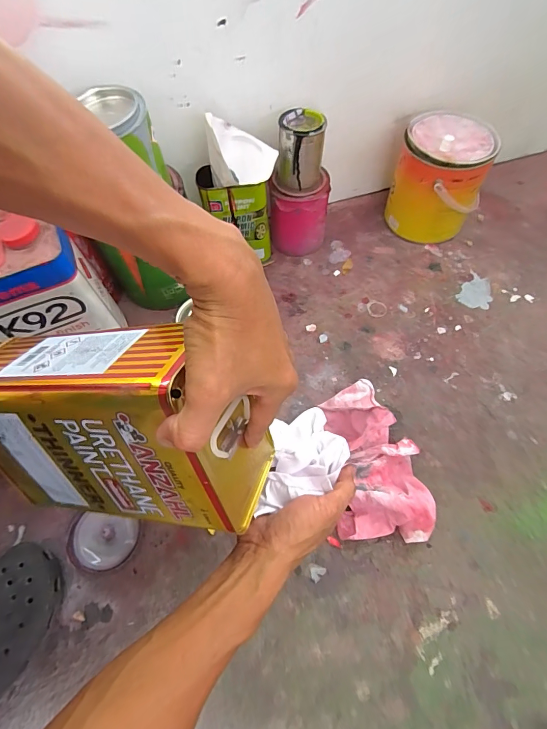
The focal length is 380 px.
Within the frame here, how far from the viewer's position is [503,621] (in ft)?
1.54

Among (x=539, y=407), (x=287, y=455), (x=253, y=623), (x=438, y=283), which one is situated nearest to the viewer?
(x=253, y=623)

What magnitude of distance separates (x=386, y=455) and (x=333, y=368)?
175 millimetres

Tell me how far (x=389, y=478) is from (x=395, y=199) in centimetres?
53.4

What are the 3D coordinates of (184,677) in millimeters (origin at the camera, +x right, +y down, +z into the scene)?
(-66, 231, 277)

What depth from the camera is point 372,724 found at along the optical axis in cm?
42.7

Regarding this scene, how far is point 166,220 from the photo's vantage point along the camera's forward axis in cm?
20.0

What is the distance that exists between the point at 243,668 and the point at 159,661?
235 mm

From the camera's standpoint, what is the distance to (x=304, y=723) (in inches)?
16.93

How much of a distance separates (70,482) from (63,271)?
0.894ft

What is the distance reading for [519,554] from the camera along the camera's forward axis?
507mm

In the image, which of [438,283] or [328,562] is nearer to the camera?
[328,562]

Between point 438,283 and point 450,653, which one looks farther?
point 438,283

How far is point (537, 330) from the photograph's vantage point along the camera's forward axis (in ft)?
2.19

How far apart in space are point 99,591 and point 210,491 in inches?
13.83

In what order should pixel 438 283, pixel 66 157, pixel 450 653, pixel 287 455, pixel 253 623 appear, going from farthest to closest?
1. pixel 438 283
2. pixel 450 653
3. pixel 287 455
4. pixel 253 623
5. pixel 66 157

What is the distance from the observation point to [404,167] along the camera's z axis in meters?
0.68

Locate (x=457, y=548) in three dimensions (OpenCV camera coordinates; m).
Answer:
(0.249, 0.249, 0.510)

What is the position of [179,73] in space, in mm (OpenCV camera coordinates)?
(-139, -429, 554)

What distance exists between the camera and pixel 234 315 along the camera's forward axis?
22.7 cm

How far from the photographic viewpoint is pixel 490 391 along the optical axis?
618 mm

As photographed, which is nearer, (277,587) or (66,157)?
(66,157)

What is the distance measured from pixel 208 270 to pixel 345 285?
55.9 centimetres
